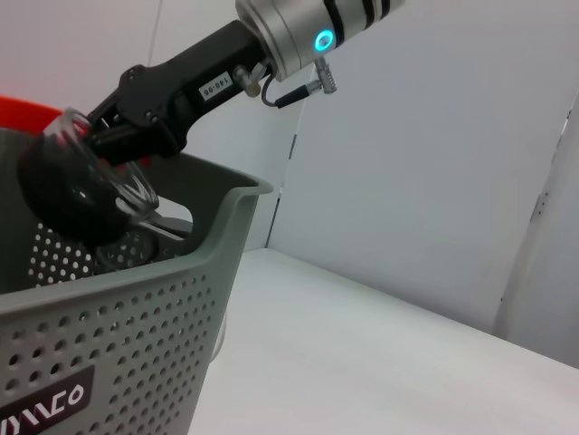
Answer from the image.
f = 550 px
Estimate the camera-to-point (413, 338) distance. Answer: Approximately 0.721 m
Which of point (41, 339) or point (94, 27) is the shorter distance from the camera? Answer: Point (41, 339)
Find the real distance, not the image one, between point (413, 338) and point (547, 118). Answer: Approximately 0.376 m
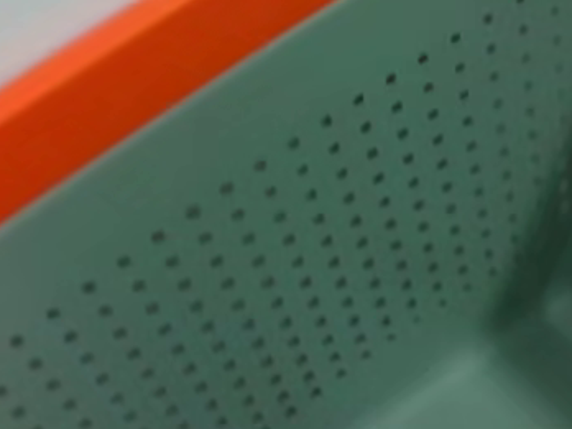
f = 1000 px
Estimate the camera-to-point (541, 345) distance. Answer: Approximately 0.347 m
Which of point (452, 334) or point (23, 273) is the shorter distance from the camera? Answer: Point (23, 273)
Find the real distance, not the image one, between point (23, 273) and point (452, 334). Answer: Approximately 0.169 m
